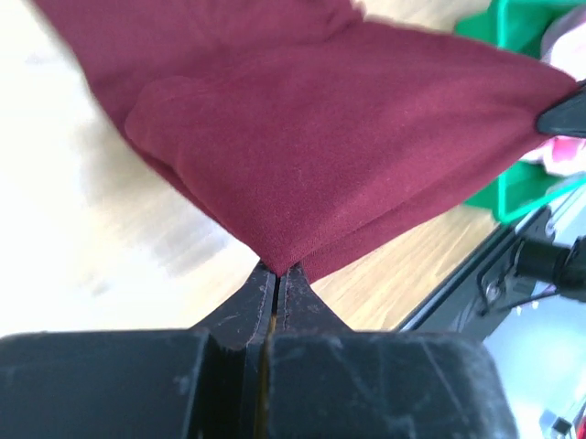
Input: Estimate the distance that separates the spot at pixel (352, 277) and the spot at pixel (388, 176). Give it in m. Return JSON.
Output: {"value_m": 0.250}
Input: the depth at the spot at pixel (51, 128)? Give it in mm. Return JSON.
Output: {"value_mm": 231}
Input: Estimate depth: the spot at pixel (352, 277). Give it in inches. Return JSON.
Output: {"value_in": 15.3}
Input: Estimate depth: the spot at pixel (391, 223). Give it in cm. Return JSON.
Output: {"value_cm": 17.0}
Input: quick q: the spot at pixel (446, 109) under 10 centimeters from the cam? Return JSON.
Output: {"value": false}
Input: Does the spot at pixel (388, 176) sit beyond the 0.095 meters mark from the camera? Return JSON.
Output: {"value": true}
